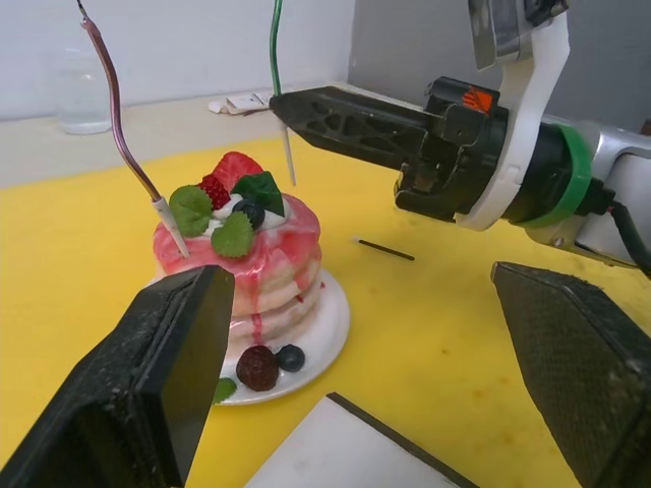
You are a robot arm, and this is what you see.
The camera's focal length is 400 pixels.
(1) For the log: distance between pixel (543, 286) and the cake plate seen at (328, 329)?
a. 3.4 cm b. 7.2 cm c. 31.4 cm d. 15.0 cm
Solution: d.
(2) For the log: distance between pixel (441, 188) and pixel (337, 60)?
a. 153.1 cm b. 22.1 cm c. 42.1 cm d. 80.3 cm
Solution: d.
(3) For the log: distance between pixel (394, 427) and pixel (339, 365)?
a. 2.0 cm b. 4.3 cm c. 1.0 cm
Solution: b.
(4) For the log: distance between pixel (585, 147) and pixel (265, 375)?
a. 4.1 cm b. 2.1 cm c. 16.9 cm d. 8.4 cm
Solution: c.
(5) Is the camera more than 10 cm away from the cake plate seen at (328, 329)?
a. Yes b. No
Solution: a.
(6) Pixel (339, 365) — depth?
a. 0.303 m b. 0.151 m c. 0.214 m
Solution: c.
